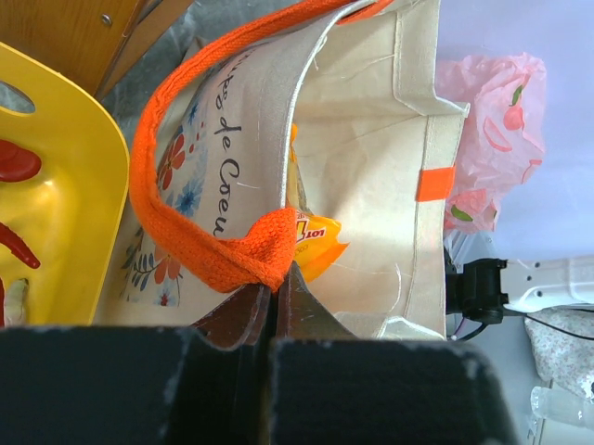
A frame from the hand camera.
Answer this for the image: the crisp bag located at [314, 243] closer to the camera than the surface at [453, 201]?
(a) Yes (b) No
a
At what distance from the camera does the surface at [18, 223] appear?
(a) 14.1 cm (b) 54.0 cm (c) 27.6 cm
c
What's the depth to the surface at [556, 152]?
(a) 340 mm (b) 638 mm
b
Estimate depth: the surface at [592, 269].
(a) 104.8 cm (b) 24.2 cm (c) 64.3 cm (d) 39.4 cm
d
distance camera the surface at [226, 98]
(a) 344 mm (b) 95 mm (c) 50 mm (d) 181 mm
d
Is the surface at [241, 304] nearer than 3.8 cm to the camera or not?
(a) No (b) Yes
a
